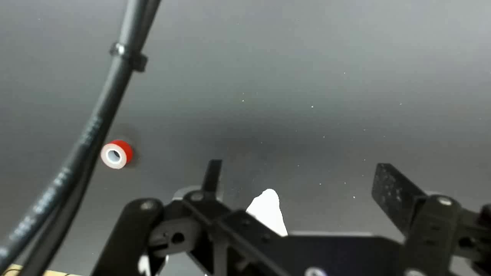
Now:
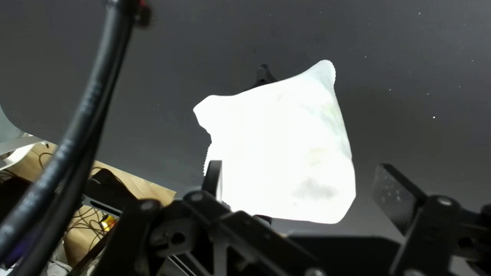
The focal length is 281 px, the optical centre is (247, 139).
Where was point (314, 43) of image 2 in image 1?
[261, 161]
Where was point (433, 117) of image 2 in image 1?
[354, 197]
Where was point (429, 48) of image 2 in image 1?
[337, 155]
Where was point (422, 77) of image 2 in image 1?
[338, 172]
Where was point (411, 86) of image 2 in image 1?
[333, 179]
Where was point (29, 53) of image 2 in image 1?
[26, 196]
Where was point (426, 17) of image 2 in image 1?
[328, 138]
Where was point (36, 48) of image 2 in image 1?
[33, 192]
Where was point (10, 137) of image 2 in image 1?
out of view
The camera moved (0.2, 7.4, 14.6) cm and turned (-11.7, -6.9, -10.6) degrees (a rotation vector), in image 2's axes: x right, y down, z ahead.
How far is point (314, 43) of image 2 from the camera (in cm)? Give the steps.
Same point in image 1: (261, 161)
Lens distortion: small
Without the rotation = (261, 161) rotated by (11.7, 6.9, 10.6) degrees = (296, 109)
Disparity in y = 109 - 43 = 66 px
Pixels from centre = 109 - 139 = -30 px
Depth = (focal length × move down - pixels from centre × move ahead) / disparity = (281 × 7.4 - (-30) × 14.6) / 66 = (2079.4 - (-438)) / 66 = 2517.4 / 66 = 38.1 cm
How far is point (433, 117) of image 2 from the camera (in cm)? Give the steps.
Same point in image 1: (354, 197)
Lens distortion: small
Without the rotation = (354, 197) rotated by (11.7, 6.9, 10.6) degrees = (383, 163)
Disparity in x = 383 - 433 = -50 px
Pixels from centre = 383 - 247 = 136 px
Depth = (focal length × move right - pixels from centre × move ahead) / disparity = (281 × 0.2 - 136 × 14.6) / (-50) = (56.2 - 1985.6) / (-50) = -1929.4 / (-50) = 38.6 cm
